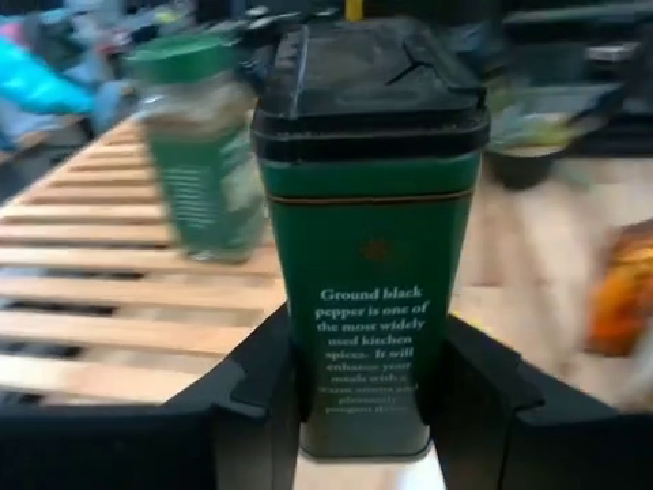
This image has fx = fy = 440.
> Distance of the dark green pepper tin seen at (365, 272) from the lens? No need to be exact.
68mm.
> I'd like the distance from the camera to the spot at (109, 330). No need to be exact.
213mm.
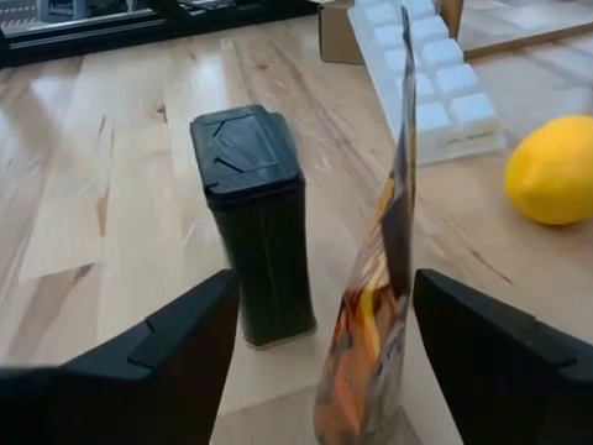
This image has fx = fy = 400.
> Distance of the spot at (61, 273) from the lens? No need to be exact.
210mm.
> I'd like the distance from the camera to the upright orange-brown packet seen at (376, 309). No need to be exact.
103mm.
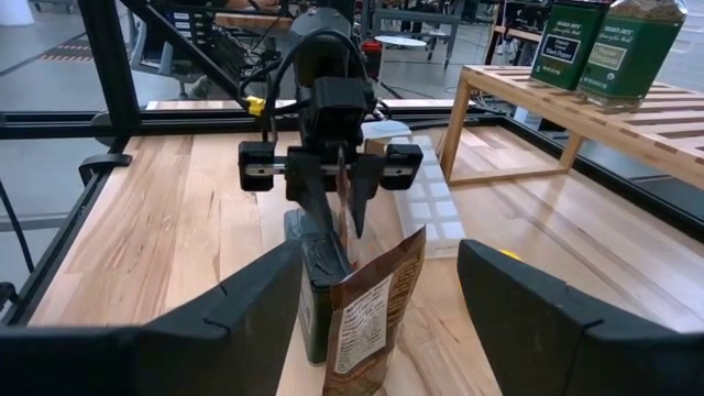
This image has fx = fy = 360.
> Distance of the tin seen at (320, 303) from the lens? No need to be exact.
232mm.
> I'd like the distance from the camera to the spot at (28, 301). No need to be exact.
292mm.
